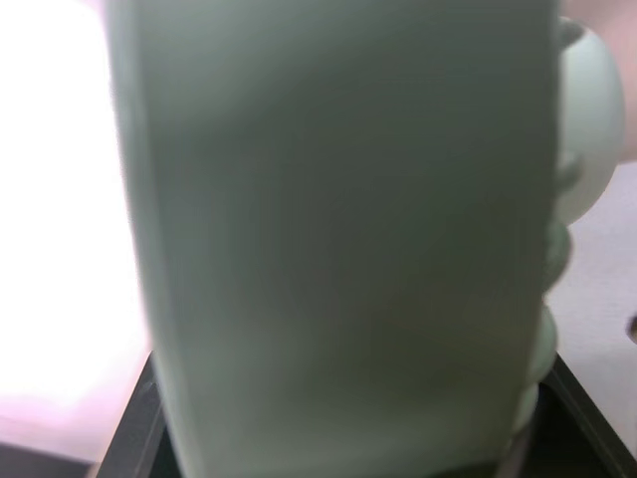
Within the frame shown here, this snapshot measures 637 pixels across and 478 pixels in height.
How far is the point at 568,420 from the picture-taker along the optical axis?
70mm

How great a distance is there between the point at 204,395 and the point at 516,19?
6.8cm

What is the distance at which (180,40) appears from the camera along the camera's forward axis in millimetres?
55

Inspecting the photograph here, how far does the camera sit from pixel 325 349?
0.163 feet

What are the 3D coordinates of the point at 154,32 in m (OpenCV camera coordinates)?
(-0.030, -0.037, 0.071)

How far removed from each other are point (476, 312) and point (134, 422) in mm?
58

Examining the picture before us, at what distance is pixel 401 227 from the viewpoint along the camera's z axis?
4.8 cm

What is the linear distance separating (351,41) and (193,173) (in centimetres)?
2.6

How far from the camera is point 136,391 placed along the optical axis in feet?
0.24

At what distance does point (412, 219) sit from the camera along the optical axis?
48mm

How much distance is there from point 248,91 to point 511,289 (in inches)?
1.91

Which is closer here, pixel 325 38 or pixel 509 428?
pixel 325 38

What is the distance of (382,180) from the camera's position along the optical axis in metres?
0.05

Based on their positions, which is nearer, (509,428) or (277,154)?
(277,154)

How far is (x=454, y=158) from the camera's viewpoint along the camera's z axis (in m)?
0.05

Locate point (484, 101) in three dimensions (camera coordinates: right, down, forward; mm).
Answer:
(22, -18, 51)

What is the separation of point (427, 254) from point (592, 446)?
0.169ft

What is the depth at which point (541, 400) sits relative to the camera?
0.07 m

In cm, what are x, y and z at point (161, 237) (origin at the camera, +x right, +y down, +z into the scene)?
(-2.1, 0.0, 5.1)

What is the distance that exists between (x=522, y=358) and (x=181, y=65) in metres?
0.07
